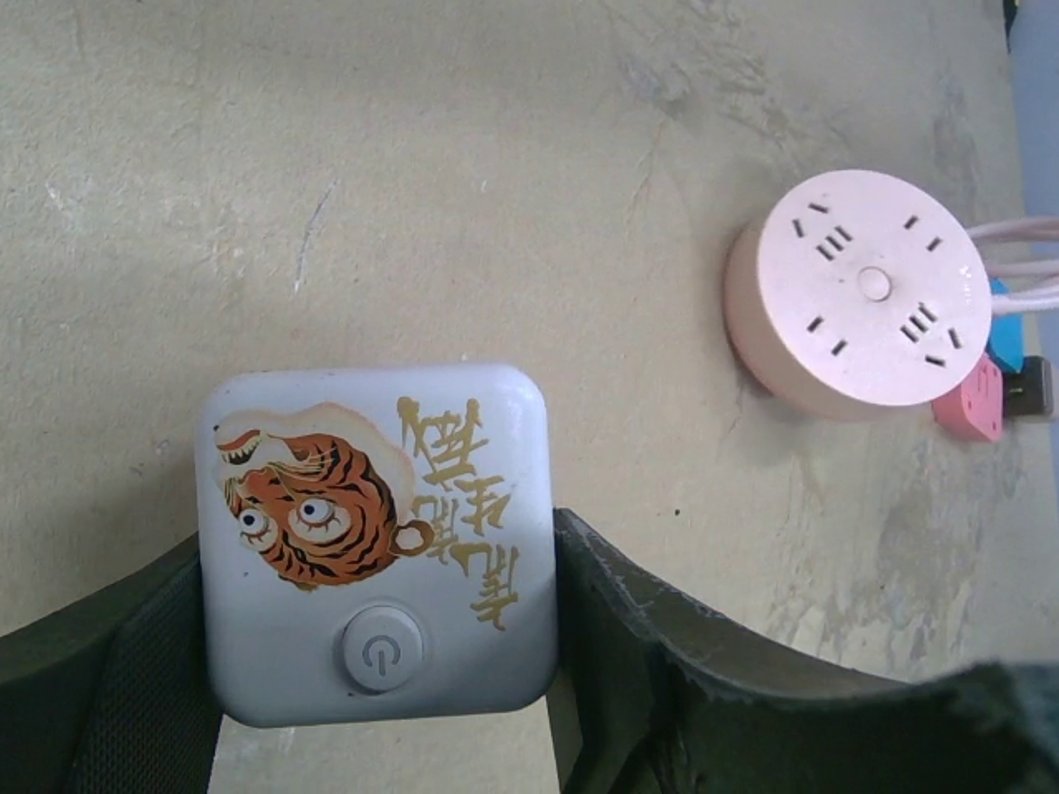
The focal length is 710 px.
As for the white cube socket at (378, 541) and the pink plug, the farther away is the pink plug.
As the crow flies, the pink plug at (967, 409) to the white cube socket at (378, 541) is 447 mm.
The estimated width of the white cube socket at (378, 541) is 52 mm.
